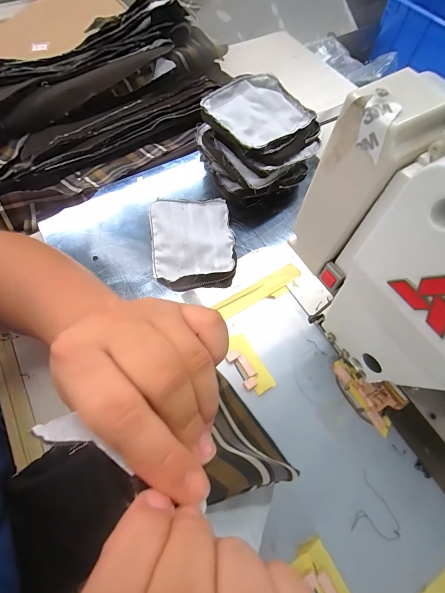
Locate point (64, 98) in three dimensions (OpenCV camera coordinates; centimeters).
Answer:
(-25.4, -31.8, 45.0)

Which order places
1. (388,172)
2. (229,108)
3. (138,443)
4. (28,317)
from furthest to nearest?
1. (229,108)
2. (28,317)
3. (388,172)
4. (138,443)

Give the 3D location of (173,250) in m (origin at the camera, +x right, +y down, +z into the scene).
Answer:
(-0.066, -0.062, 0.375)

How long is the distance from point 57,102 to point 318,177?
0.48m

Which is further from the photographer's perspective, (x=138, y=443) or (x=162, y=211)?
(x=162, y=211)

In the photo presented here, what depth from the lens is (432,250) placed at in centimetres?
13.3

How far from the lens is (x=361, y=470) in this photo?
0.934ft

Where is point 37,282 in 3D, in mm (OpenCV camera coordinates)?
(-161, -12, 243)

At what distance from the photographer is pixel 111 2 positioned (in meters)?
0.76

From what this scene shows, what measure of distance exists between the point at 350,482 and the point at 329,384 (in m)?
0.09

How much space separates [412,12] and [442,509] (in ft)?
4.12

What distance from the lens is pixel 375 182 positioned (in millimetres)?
151

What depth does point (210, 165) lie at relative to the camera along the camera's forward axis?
16.50 inches

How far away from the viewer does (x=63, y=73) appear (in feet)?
1.48

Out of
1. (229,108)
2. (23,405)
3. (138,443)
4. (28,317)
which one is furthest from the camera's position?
(229,108)

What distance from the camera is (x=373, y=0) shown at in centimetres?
98.4

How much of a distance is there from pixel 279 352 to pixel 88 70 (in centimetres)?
53.8

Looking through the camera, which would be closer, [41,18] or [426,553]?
[426,553]

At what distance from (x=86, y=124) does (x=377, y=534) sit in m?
0.67

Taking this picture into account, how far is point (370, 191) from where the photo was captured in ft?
0.51

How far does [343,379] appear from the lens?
1.062 feet

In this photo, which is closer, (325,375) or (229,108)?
(325,375)

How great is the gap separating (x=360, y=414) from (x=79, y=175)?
21.46 inches
